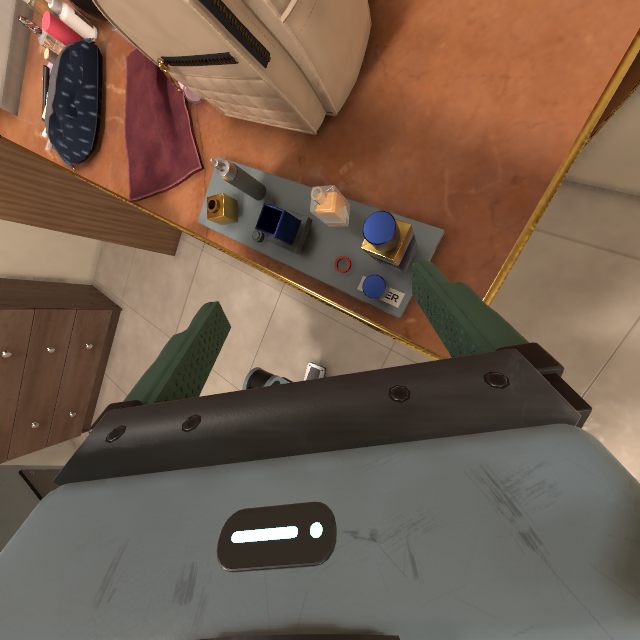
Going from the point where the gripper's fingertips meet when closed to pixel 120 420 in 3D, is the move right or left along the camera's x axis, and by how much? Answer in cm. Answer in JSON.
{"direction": "left", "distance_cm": 5.0}

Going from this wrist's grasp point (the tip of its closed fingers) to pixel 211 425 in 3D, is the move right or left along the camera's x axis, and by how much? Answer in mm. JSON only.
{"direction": "left", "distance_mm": 23}

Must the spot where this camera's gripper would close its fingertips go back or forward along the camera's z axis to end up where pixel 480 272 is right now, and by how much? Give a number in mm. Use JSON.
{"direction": "forward", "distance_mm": 132}

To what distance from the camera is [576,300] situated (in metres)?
0.844

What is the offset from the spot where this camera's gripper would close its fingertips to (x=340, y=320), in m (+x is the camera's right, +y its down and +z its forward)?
(0.096, 0.016, 1.027)

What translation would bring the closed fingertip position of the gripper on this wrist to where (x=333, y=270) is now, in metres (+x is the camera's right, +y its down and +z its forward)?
(0.021, -0.052, 0.190)

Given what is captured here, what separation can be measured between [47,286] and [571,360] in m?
2.788

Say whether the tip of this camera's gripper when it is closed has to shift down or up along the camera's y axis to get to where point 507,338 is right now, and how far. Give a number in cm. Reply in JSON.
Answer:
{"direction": "down", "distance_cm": 1.9}

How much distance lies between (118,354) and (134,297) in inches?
17.99

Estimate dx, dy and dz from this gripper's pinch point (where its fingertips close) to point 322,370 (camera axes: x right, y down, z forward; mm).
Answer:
(15, 246, 1045)

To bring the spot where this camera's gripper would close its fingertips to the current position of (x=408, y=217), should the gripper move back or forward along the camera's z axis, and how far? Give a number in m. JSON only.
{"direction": "forward", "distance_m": 0.161}

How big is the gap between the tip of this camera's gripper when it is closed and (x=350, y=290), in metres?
0.188

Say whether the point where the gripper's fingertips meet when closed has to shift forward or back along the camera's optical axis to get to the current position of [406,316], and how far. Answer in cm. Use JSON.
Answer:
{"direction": "forward", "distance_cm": 16.5}

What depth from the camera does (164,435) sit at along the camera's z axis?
0.205 feet

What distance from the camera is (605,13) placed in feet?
0.782

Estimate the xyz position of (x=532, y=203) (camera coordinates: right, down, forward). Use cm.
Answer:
(21.6, -11.8, 26.4)

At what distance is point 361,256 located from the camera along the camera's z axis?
1.070ft

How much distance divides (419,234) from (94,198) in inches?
58.83

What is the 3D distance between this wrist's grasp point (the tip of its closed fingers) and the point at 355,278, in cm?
18.9

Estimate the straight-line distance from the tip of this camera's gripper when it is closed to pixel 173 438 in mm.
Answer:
105
